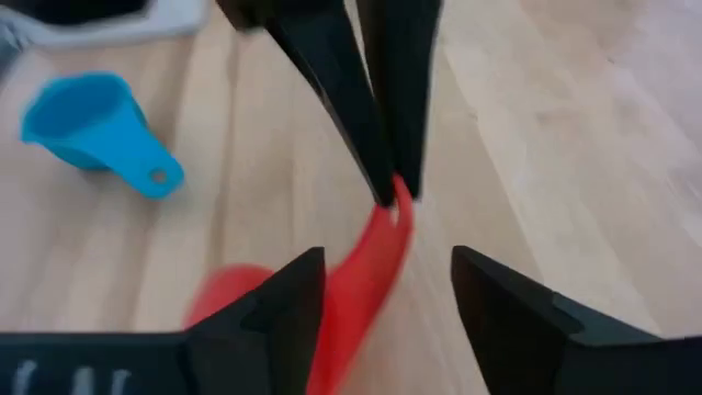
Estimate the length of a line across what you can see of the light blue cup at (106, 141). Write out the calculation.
Physical size ≈ 6.2 cm
Opposite edges: (93, 169), (130, 93)
Size in the image = √((130 - 93)² + (169 - 93)²) = 85 px
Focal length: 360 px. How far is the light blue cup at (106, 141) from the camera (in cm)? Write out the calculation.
Depth = focal length · physical size / size in the image = 360 · 6.2 / 85 = 26.3 cm
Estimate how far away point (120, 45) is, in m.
0.355
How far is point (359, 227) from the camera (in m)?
0.220
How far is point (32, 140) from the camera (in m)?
0.233
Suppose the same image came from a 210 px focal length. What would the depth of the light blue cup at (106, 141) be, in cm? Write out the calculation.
Depth = focal length · physical size / size in the image = 210 · 6.2 / 85 = 15.3 cm
